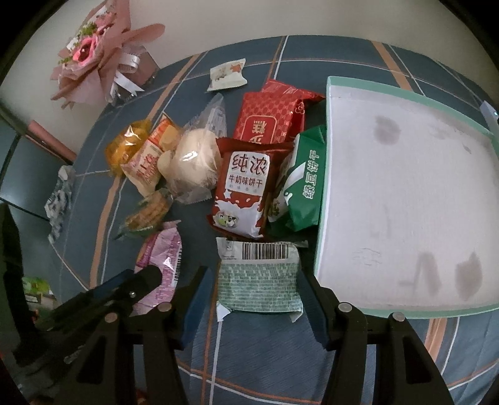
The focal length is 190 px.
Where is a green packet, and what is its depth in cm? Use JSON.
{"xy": [259, 274], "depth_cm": 12.8}
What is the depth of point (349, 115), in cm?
16.9
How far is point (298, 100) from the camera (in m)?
0.152
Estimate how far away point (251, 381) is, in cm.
12.4
